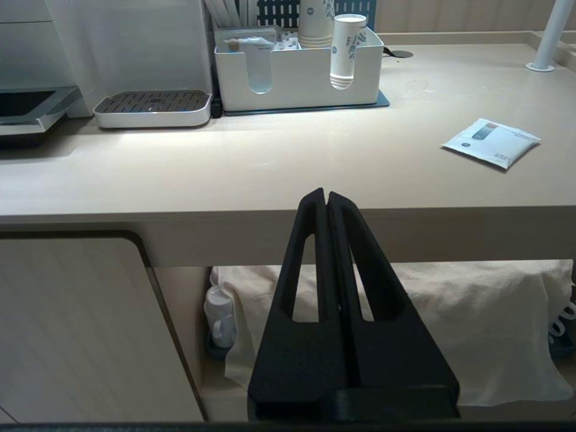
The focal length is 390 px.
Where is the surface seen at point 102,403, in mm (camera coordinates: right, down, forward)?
(-378, 383, 789)

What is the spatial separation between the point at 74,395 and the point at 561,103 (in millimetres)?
1084

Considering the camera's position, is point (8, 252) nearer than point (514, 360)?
Yes

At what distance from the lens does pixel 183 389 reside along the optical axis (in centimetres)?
74.9

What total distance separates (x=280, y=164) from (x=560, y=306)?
2.171 feet

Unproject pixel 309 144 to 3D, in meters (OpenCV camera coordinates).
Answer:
(0.033, -0.109, 0.601)

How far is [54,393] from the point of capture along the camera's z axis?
0.767 m

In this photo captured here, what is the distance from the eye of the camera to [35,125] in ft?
1.853

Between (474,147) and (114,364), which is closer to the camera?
(474,147)

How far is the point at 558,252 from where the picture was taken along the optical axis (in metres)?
0.521

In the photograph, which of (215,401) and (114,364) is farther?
(215,401)

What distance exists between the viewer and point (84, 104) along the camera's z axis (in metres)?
0.671

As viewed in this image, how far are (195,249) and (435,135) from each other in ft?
1.328

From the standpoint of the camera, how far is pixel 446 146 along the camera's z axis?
0.580 m

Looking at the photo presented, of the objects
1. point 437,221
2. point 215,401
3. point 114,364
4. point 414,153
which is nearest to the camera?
point 437,221

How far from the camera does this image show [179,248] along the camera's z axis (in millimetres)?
519

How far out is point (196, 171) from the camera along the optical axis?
547mm

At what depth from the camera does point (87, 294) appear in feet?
1.855

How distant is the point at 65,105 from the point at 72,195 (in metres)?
0.207

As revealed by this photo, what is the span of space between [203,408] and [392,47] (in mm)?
965

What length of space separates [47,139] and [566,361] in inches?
43.57

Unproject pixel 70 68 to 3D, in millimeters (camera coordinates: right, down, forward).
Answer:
(-352, -239, 633)

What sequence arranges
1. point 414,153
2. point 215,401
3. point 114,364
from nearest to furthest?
1. point 414,153
2. point 114,364
3. point 215,401
